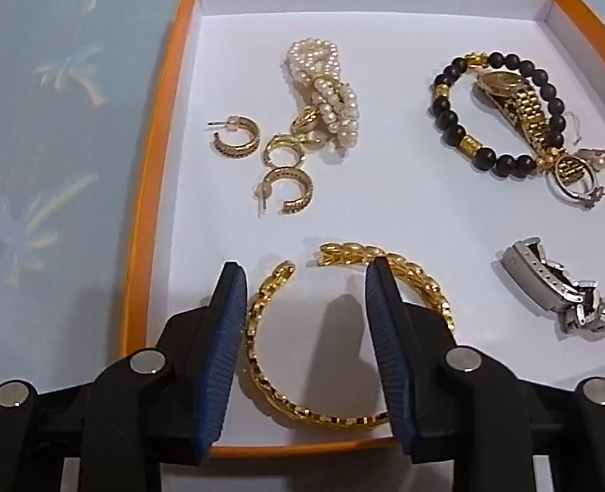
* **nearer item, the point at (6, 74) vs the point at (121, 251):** The point at (121, 251)
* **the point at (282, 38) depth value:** 210 mm
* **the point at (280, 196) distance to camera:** 163 mm
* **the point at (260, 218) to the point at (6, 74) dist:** 167 mm
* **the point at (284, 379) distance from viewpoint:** 130 mm
